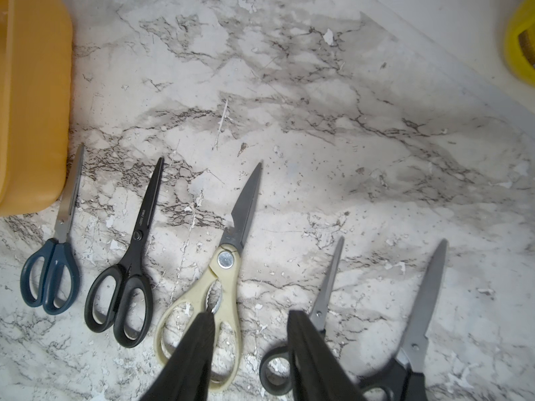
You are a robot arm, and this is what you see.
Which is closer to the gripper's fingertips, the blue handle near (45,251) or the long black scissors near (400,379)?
Closer one's the long black scissors.
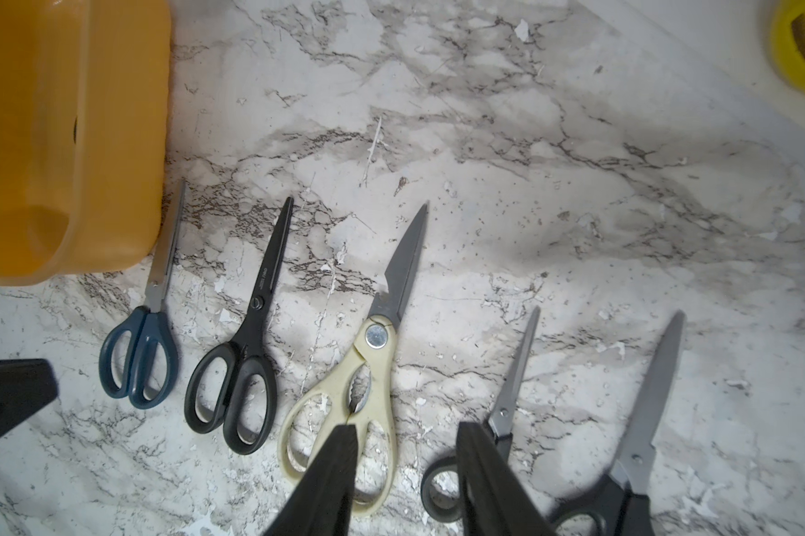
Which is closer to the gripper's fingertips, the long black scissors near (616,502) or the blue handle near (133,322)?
Closer one's the long black scissors.
